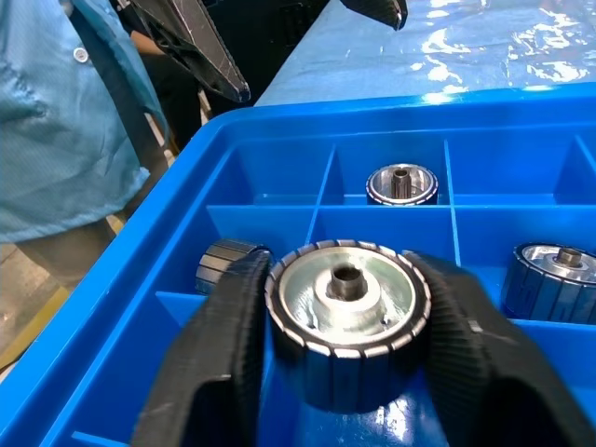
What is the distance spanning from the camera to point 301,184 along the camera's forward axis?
0.659ft

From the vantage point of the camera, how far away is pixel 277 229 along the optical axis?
0.162 meters

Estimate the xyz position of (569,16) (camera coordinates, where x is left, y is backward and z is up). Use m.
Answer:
(-0.272, -0.355, 0.203)

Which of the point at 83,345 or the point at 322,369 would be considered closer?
the point at 322,369

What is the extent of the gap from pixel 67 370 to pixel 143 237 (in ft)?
0.163

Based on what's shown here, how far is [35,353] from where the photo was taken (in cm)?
10.4

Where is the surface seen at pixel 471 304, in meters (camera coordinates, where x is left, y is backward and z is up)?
(-0.035, -0.070, -0.016)

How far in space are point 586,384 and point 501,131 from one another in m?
0.102

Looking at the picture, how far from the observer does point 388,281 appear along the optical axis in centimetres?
8.1

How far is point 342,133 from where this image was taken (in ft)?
0.595

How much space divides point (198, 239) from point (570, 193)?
0.164 m

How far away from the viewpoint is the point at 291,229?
161 mm

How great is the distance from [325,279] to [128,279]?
0.080 meters

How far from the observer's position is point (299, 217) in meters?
0.156

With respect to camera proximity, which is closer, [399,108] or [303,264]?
[303,264]

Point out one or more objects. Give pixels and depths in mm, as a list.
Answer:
- roller [344, 321]: 72 mm

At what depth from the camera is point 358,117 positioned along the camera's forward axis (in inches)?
6.87
